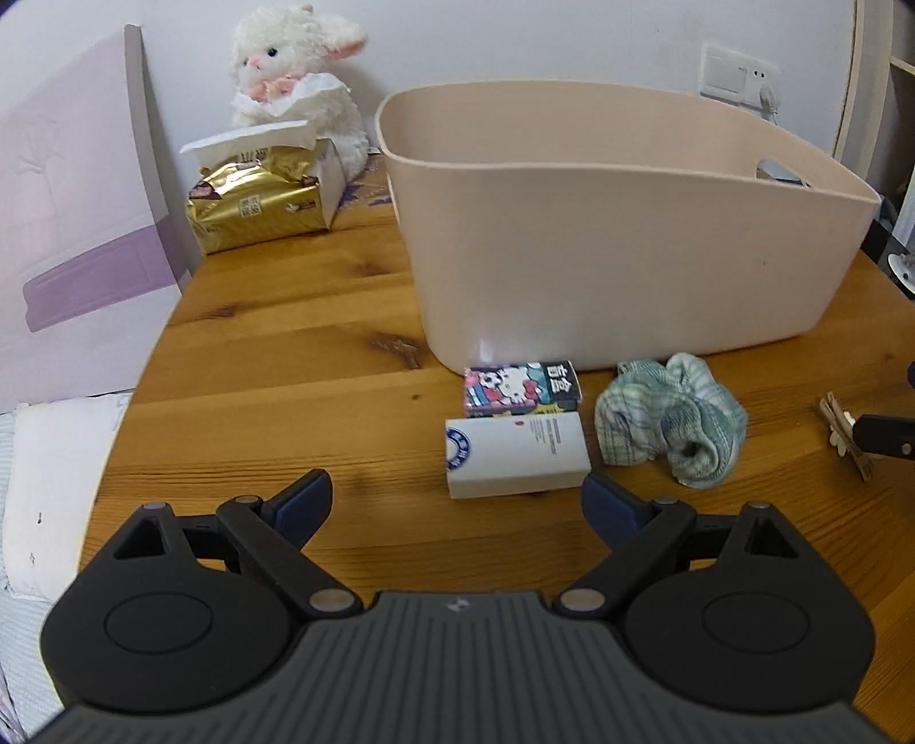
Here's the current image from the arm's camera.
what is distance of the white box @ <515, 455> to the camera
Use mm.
175 millimeters.
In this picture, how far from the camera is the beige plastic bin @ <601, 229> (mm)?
141 millimeters.
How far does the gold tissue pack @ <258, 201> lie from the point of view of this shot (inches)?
12.7 inches.
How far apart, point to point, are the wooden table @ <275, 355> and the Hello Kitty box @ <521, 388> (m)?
0.155 meters.
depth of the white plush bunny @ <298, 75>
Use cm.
34.1 centimeters.
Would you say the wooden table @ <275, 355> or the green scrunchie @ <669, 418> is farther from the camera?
The wooden table.
